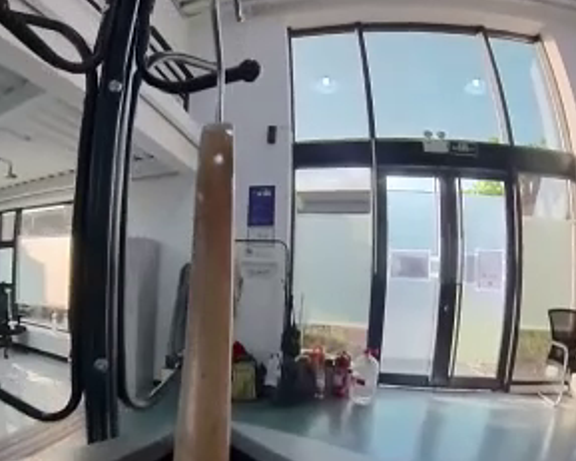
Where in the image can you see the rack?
(112, 194)

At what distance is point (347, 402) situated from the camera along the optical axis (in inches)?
102.55

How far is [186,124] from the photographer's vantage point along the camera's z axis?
2799 mm

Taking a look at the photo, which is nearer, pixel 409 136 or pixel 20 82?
pixel 20 82

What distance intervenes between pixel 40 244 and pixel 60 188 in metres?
1.040

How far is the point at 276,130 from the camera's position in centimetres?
330.1

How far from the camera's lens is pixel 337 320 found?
3.155m

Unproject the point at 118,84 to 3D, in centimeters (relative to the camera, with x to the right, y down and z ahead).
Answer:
(-14.7, -14.0, 24.0)

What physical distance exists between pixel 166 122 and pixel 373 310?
2759 mm

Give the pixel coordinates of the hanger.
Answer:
[202, 372]

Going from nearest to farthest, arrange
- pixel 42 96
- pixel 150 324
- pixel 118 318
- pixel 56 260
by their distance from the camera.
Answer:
1. pixel 118 318
2. pixel 42 96
3. pixel 150 324
4. pixel 56 260

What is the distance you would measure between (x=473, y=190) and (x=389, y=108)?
50.09 inches

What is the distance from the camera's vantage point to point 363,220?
3.315 m

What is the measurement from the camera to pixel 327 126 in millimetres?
3490

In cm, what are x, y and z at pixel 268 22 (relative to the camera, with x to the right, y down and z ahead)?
(-14.2, -262.0, 354.4)

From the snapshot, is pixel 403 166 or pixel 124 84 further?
pixel 403 166

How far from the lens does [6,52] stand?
41.12 inches

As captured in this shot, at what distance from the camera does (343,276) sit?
323.4cm

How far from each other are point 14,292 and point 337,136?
17.543 feet
